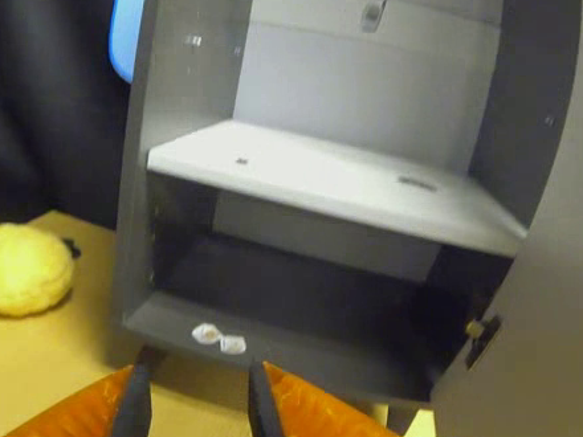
<question>Compare the cabinet at (330,178) with the yellow round sponge at (16,268): which one is closer to the camera? Answer in a sentence.</question>
<answer>That's the cabinet.</answer>
<question>So how far away from us is point (288,152) in this picture? Answer in a sentence.</question>
<answer>The depth is 43.1 centimetres.</answer>
<question>Depth check: which is nearer the camera, point (94,142) or point (437,160)? Tell me briefly.</question>
<answer>Going with point (437,160).</answer>
<question>What's the depth to point (399,203)? Answer in a sentence.</question>
<answer>I'd say 34.3 centimetres.</answer>
<question>What's the distance from my viewpoint to point (241,187)? Tell me briefly.</question>
<answer>Somewhere near 33.4 centimetres.</answer>
<question>What is the distance between the camera and point (333,205)? Tell me briefly.</question>
<answer>Estimated at 32.6 centimetres.</answer>
